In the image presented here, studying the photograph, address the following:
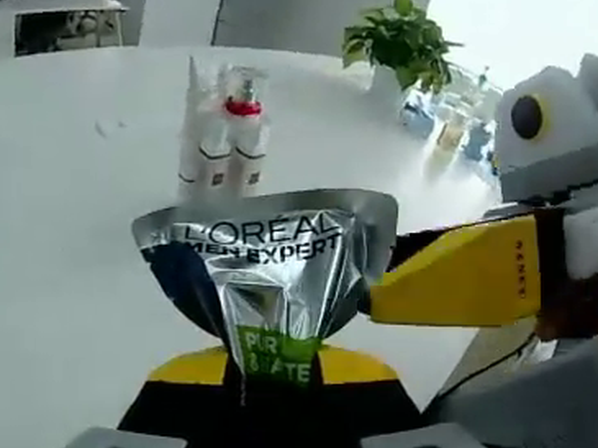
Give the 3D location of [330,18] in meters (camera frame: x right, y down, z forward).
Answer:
(0.296, -1.708, 2.544)

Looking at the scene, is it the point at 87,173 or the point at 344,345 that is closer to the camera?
the point at 344,345

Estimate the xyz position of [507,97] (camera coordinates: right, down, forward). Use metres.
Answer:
(0.114, -0.064, 0.154)

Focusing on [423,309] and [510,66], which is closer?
[423,309]

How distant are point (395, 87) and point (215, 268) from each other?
103.9cm

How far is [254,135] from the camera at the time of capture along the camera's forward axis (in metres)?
0.370

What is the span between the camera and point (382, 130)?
846 millimetres

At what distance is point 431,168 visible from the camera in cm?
74.2

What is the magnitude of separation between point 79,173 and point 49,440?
34.0 centimetres

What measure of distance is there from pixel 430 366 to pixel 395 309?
0.942 feet

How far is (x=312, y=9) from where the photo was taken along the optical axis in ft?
8.530

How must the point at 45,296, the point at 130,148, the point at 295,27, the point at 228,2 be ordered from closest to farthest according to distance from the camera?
the point at 45,296
the point at 130,148
the point at 295,27
the point at 228,2

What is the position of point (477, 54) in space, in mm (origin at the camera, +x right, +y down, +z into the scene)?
(1271, -1119, 1960)

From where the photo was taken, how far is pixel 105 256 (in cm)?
30.8

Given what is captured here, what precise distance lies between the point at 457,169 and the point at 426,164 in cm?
11.2

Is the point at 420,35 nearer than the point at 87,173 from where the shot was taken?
No

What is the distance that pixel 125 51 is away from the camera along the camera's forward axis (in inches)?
34.20

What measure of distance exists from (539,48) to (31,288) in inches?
102.41

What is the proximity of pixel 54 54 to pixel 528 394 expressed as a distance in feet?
3.952

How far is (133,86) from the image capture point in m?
0.656

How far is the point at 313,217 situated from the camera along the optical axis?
0.379 feet

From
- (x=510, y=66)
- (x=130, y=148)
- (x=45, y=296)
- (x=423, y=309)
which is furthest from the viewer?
(x=510, y=66)

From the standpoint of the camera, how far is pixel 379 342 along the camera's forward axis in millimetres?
329
